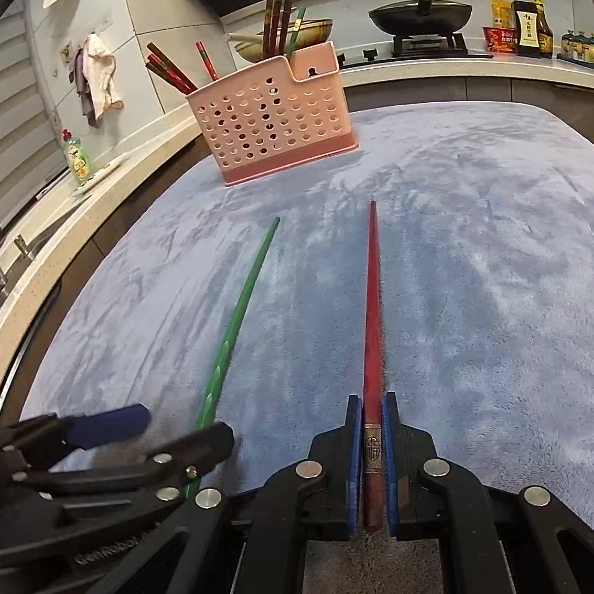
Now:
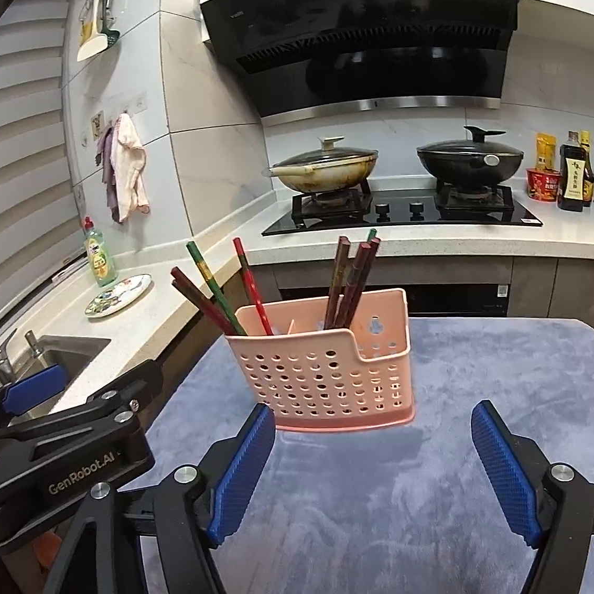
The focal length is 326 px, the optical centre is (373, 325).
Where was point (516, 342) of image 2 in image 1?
[460, 108]
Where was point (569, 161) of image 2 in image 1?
[520, 13]
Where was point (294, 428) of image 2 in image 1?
[247, 177]
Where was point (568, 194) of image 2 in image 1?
[523, 42]
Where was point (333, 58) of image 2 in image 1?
out of view
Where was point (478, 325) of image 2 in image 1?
[423, 104]
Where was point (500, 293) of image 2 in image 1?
hidden
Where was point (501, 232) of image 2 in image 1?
[452, 60]
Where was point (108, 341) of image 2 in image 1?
[89, 196]
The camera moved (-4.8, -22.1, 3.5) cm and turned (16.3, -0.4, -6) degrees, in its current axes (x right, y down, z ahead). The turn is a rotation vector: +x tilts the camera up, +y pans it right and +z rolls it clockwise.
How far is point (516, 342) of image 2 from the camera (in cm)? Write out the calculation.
Same point in image 1: (460, 108)
Lens distortion: too large to triangulate
Depth ≈ 45.8 cm
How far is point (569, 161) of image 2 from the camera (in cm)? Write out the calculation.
Same point in image 1: (520, 13)
Lens distortion: too large to triangulate
Depth ≈ 77.5 cm
